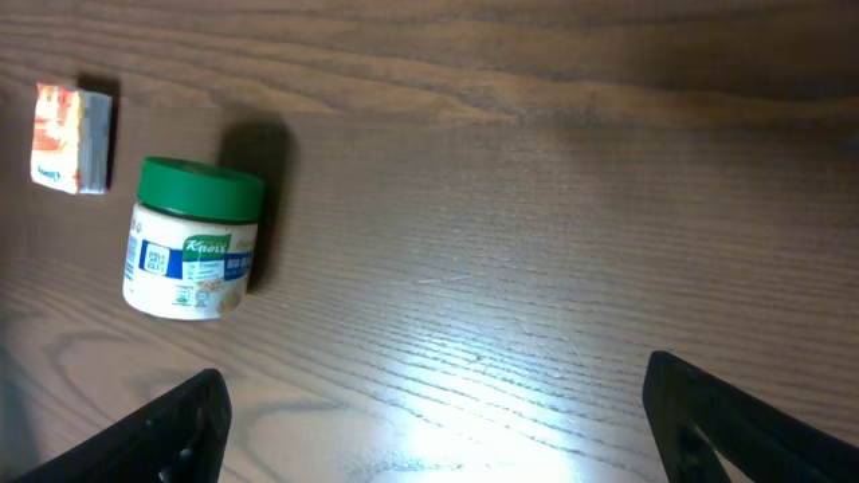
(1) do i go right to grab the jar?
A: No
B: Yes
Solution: A
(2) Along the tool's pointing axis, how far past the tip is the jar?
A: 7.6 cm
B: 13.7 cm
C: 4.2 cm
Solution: B
